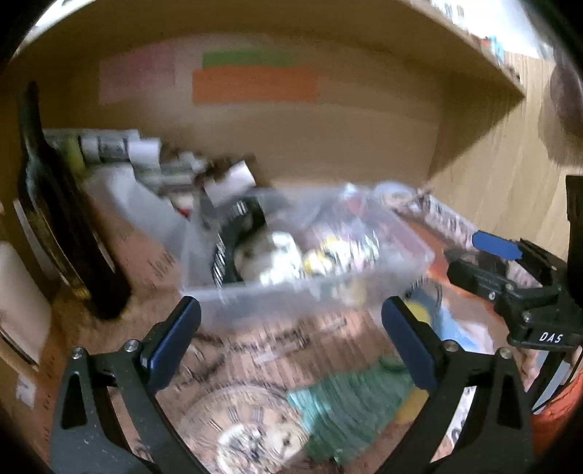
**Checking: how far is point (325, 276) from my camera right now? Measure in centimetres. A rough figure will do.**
18 cm.

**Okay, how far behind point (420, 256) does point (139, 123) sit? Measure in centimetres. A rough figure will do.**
Looks like 6 cm.

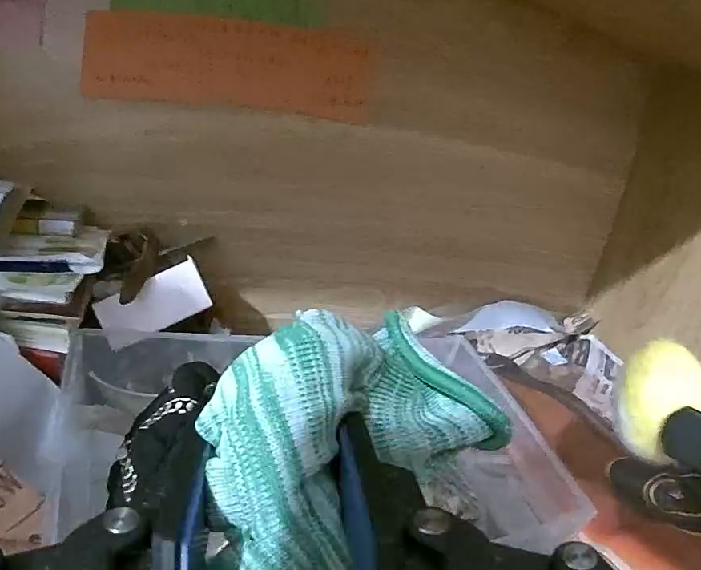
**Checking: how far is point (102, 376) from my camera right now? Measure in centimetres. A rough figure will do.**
28 cm.

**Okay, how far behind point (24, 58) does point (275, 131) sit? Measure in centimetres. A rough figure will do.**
Looks like 9 cm.

